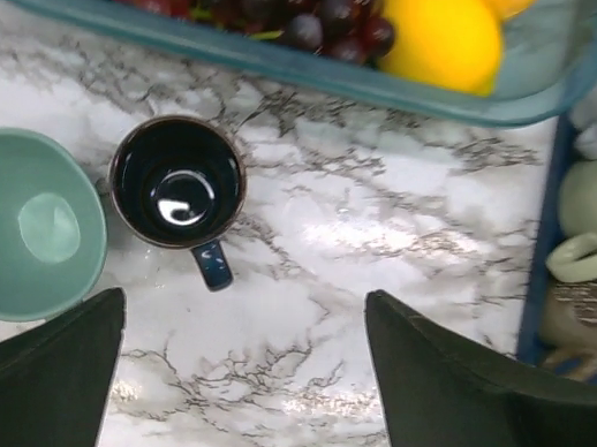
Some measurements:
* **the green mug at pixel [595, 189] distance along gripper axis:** 14 cm
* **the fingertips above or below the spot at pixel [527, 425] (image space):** above
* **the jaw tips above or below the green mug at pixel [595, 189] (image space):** below
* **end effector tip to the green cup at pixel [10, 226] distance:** 19 cm
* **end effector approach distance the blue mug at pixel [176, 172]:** 13 cm
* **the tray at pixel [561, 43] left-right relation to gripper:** right
